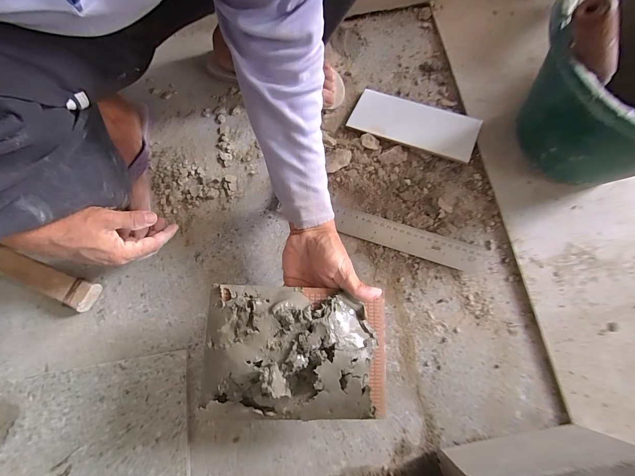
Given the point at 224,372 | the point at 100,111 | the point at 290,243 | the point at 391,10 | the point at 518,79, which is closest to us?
the point at 224,372

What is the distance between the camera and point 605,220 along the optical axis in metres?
0.44

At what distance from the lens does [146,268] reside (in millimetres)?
456

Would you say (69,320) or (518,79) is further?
(518,79)

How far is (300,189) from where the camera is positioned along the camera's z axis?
1.172 ft

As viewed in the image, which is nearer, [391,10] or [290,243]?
[290,243]

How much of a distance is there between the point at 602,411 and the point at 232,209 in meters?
0.55

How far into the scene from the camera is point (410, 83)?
53.1 centimetres

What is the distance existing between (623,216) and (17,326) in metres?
0.85

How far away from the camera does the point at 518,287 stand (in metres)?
0.43

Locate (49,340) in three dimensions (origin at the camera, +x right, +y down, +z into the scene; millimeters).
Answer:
(-372, 142, 427)

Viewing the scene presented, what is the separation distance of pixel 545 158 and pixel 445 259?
0.19 meters

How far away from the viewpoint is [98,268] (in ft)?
1.50

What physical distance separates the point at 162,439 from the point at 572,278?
1.869ft

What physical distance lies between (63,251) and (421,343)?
444 mm

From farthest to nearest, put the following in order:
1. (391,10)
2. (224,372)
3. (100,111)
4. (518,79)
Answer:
(391,10), (518,79), (100,111), (224,372)

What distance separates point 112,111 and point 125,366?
35.4cm

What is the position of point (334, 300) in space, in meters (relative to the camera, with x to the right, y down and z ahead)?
(0.018, 0.069, 0.344)

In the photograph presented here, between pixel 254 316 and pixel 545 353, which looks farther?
pixel 545 353

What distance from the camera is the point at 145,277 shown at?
452 mm

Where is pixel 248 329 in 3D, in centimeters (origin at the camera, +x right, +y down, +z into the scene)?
(-7.2, 9.5, 32.2)

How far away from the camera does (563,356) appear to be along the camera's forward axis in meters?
0.40

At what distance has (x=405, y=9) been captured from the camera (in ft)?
1.89
